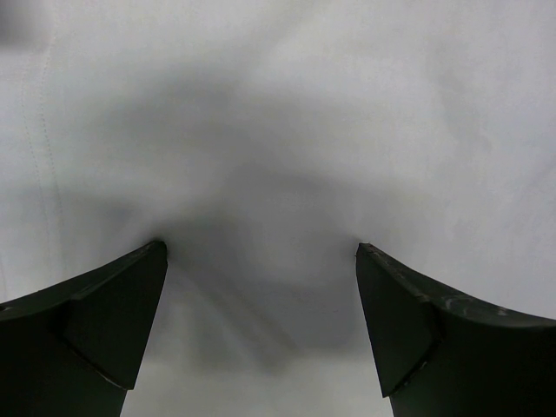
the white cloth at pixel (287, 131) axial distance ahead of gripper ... 0.032 m
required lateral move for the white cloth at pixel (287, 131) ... right
